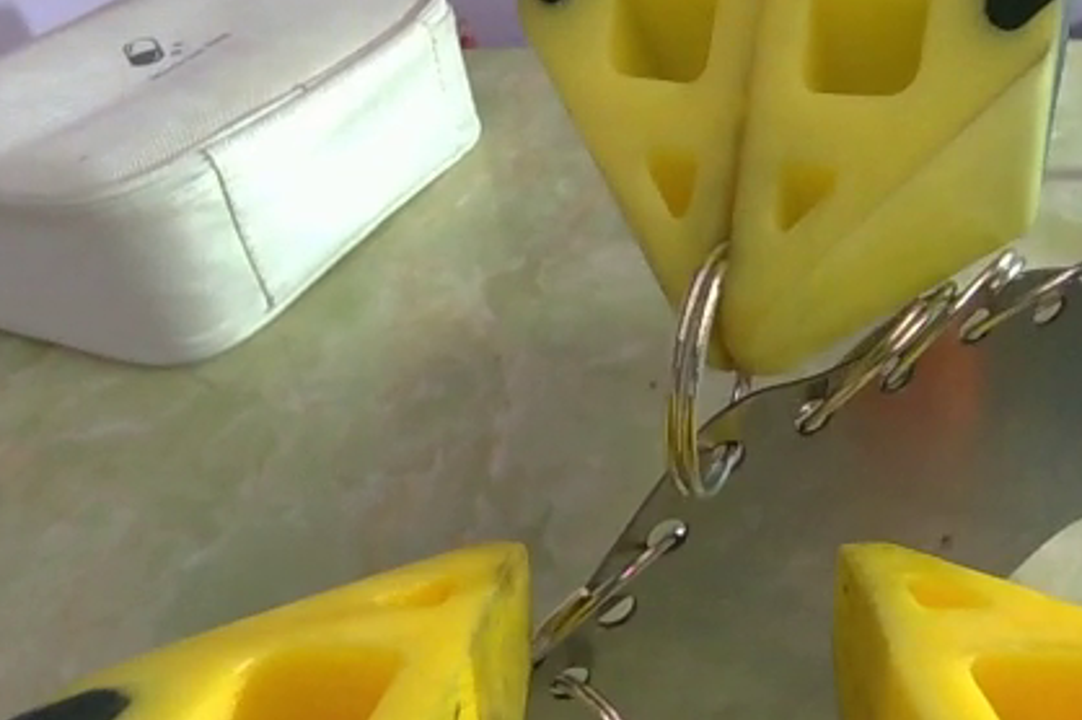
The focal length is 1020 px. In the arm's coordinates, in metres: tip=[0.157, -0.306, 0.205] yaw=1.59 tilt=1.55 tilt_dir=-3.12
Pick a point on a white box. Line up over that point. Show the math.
White box: at (125, 187)
Spot straight below the gripper: below the picture
Gap right in the picture ≈ -0.241 m
Gap up in the picture ≈ 0.287 m
Picture right, in the arm's axes = (cos(yaw), sin(yaw)) = (cos(1.59), sin(1.59)) = (-0.019, 1.000)
Picture up, in the arm's axes = (-sin(yaw), cos(yaw)) = (-1.000, -0.019)
Move = gap right · picture right + gap up · picture up = -0.241 · (-0.019, 1.000) + 0.287 · (-1.000, -0.019) = (-0.282, -0.246) m
New position = tip + move = (0.157, -0.306) + (-0.282, -0.246) = (-0.125, -0.552) m
Length of the move = √((-0.282)² + (-0.246)²) = 0.374 m
Lined up before the move (within 0.02 m)? 0.374 ≥ 0.02, so no
